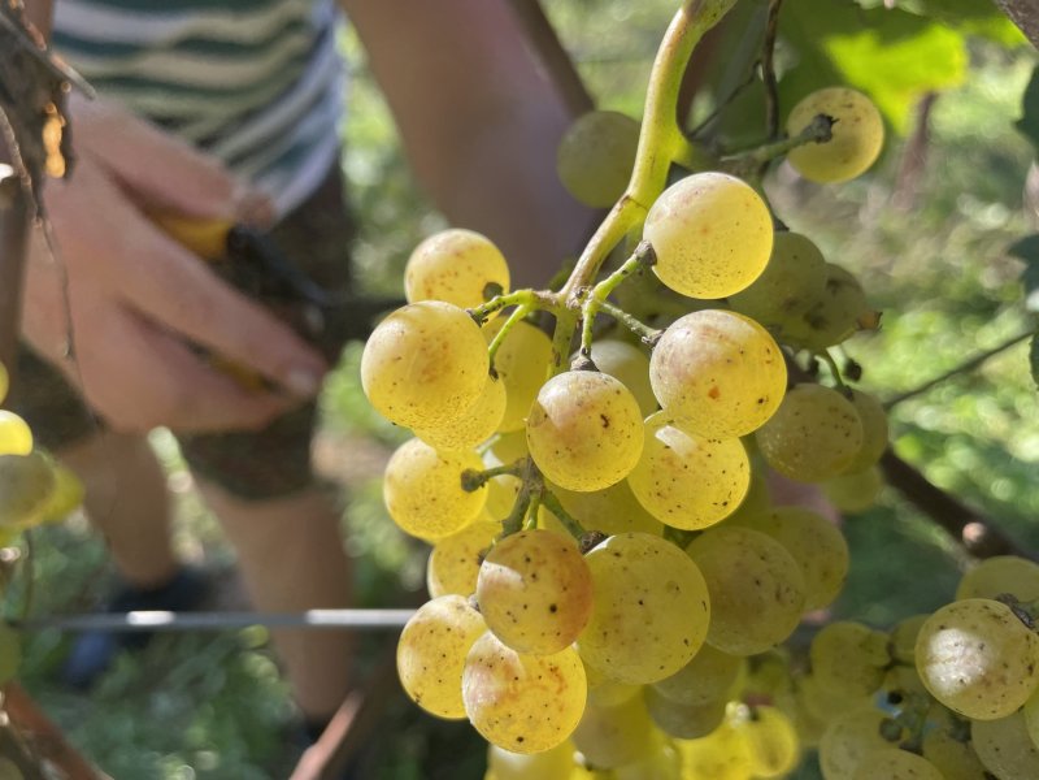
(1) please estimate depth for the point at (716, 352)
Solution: 6.1 inches
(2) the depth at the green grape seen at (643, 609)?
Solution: 6.3 inches
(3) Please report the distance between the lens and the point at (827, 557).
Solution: 7.1 inches
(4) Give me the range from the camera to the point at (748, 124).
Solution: 8.7 inches
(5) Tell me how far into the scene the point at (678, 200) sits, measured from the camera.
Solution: 6.2 inches
